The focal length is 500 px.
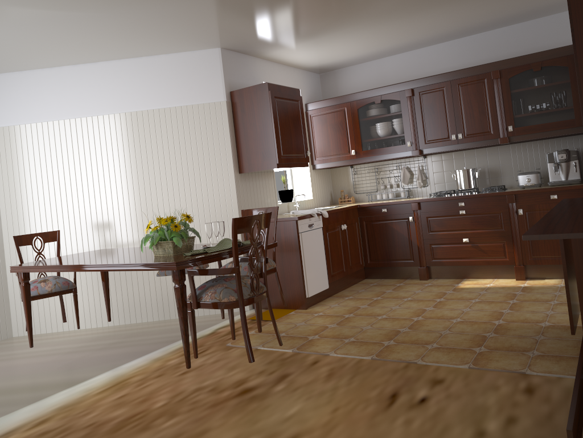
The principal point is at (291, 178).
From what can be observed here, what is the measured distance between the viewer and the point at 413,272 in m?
5.16

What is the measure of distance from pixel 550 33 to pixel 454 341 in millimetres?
3346

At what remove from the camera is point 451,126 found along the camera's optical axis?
4.98 metres

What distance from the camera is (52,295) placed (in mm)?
3688

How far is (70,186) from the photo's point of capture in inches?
184

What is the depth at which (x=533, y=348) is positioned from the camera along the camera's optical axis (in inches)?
112

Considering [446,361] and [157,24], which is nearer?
[446,361]

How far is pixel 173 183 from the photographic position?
4.67 meters

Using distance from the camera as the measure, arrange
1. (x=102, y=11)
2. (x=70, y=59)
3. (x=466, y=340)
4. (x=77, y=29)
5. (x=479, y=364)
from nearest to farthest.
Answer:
(x=479, y=364) → (x=466, y=340) → (x=102, y=11) → (x=77, y=29) → (x=70, y=59)

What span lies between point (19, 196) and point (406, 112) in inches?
152

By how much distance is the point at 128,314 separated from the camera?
4651 millimetres

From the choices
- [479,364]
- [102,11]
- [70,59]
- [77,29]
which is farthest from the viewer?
[70,59]

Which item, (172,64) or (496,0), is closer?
(496,0)

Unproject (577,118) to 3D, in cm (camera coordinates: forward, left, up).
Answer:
(439, -250, 52)

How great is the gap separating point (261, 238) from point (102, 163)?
1637mm

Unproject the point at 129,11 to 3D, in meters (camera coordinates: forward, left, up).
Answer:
(3.60, 1.16, 1.19)

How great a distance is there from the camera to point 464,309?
3.80 m

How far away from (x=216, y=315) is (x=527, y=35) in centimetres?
406

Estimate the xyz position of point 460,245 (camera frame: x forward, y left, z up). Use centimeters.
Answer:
(487, -163, -65)

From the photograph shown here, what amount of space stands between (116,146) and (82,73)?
76 centimetres

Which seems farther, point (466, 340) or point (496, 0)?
point (496, 0)

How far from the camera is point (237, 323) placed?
13.8ft

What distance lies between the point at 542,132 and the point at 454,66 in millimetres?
1260
